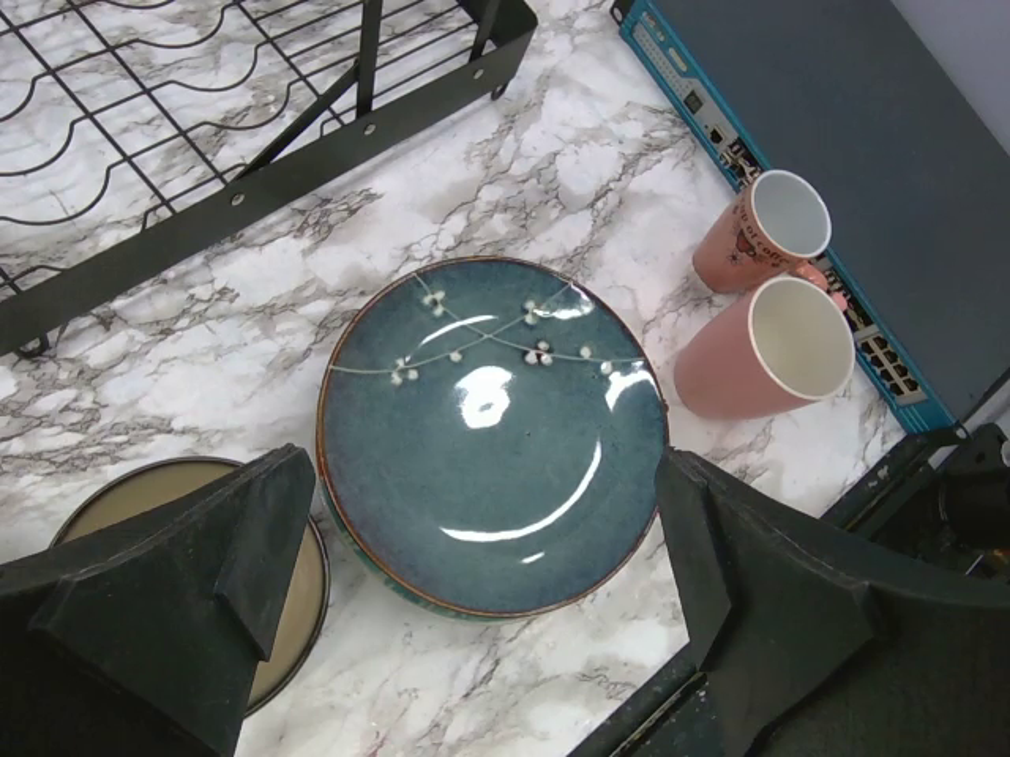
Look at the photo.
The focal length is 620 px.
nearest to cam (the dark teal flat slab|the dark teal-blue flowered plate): The dark teal-blue flowered plate
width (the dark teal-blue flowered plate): 21.2 centimetres
